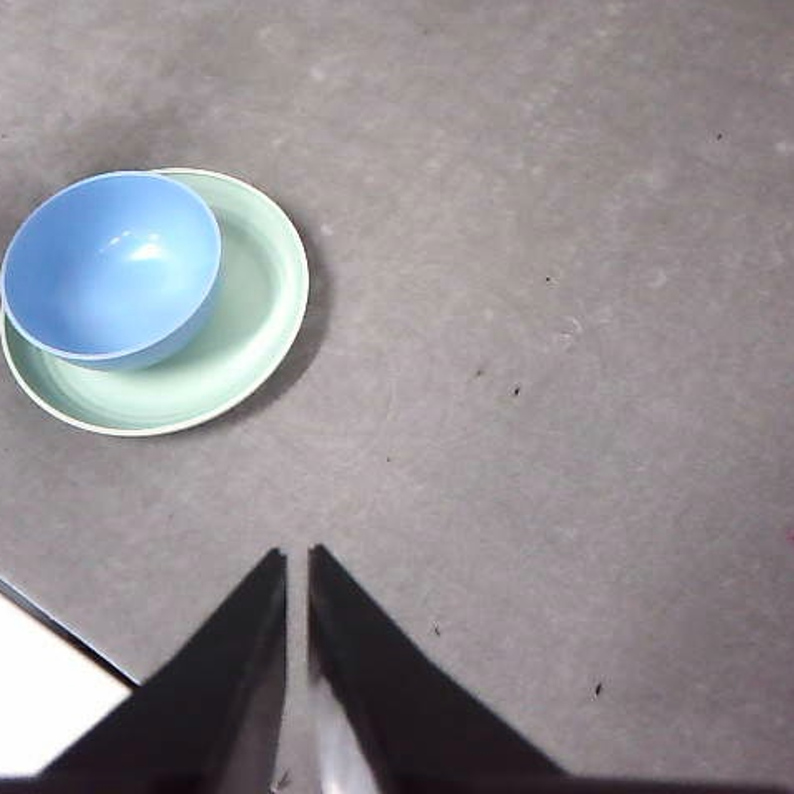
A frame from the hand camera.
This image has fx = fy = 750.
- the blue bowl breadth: 130 mm.
